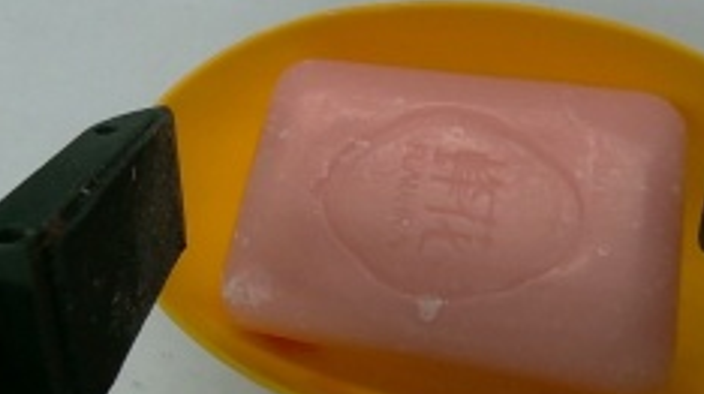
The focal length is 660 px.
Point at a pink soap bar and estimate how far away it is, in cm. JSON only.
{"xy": [455, 236], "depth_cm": 10.8}
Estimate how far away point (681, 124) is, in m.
0.094
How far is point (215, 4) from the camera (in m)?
0.206
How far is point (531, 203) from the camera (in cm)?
10.8
